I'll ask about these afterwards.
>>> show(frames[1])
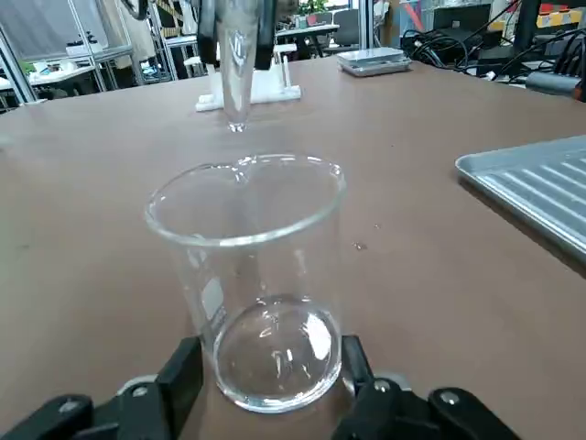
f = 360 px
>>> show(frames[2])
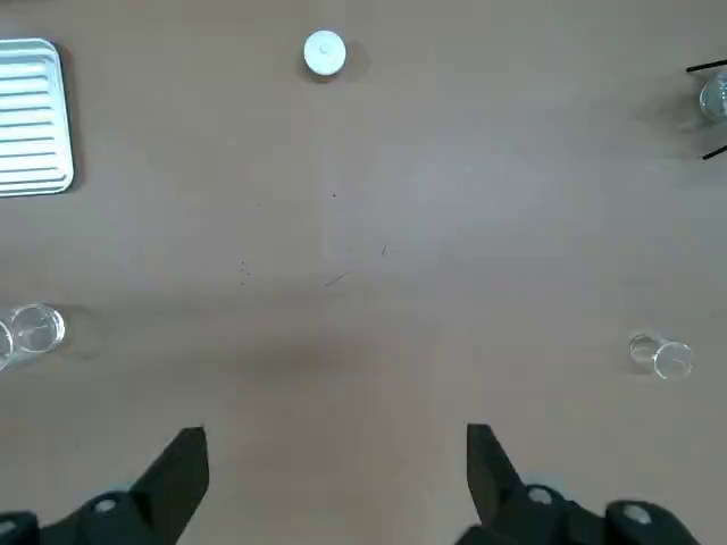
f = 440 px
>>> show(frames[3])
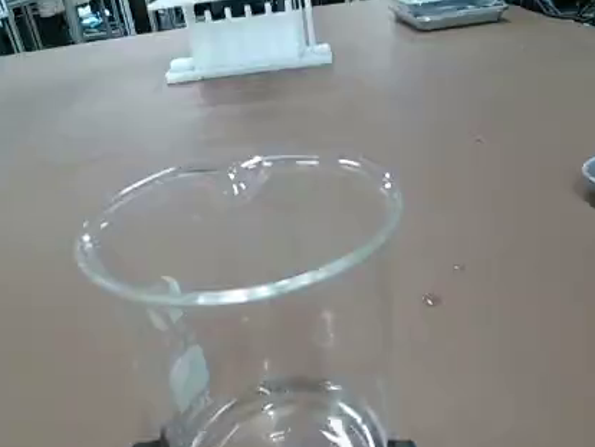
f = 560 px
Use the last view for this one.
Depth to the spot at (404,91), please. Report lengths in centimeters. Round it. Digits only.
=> 58
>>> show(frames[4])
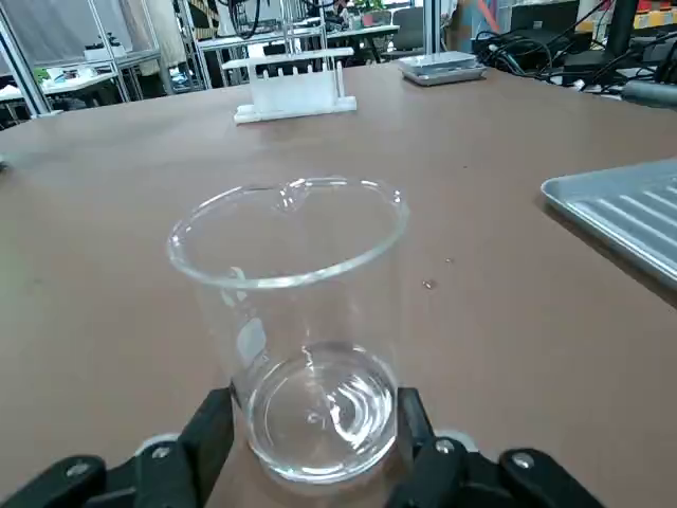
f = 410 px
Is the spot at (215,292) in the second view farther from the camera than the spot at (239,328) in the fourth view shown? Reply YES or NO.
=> YES
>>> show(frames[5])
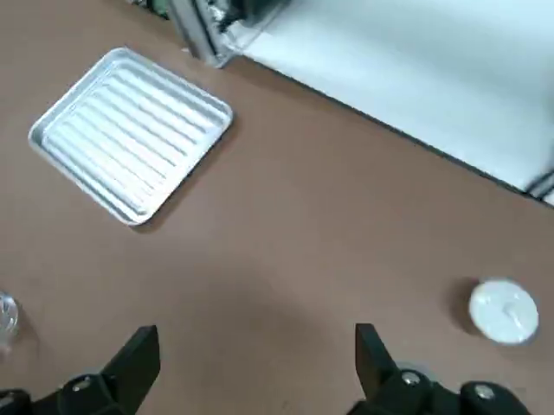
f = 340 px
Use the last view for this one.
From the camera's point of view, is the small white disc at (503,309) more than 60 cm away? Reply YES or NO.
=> NO
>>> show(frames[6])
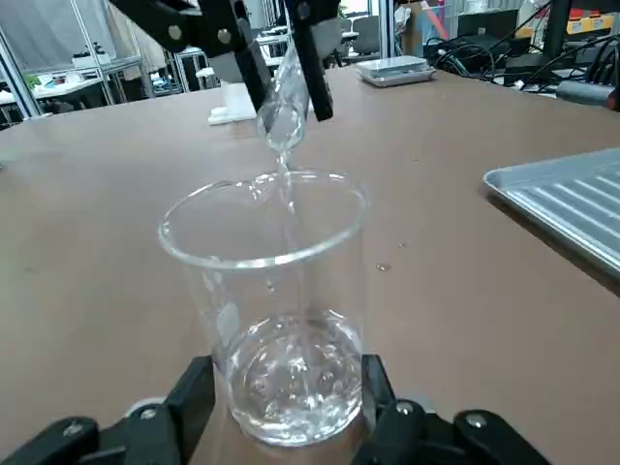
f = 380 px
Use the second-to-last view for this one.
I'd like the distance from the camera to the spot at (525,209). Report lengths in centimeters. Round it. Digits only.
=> 34
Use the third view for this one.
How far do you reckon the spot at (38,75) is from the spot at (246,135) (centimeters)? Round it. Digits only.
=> 60
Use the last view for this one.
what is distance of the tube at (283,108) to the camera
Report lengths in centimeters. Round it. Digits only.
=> 18
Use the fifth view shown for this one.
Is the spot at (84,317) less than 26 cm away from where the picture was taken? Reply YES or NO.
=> NO
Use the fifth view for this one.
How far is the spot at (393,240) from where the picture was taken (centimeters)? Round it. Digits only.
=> 35
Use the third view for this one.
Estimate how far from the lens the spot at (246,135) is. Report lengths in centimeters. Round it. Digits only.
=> 51
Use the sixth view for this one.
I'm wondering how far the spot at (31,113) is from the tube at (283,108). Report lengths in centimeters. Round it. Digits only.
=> 136
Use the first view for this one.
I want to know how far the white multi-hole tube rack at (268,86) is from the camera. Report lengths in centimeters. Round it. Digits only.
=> 73
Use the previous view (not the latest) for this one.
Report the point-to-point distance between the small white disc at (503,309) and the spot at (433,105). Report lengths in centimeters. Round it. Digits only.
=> 25
